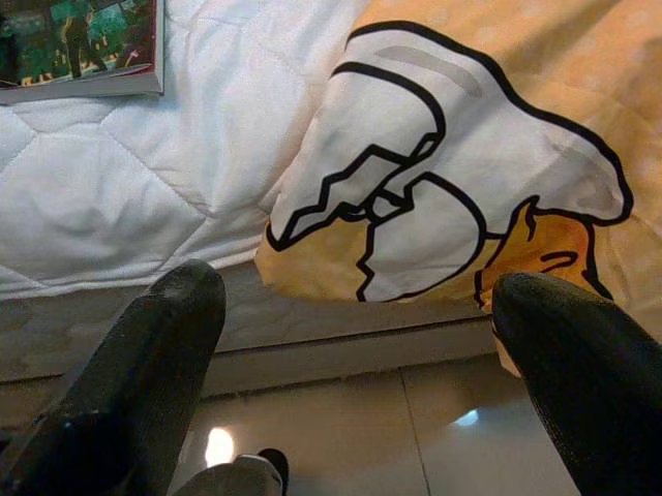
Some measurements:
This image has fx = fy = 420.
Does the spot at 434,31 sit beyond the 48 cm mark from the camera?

No.

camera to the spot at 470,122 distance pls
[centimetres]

Roughly 25.8 cm.

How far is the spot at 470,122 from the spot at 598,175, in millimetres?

Roughly 102 mm.

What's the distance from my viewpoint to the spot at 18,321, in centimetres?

Roughly 34.2 cm.

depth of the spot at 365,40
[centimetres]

Roughly 24.0 cm.

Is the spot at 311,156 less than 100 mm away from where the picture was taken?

No.

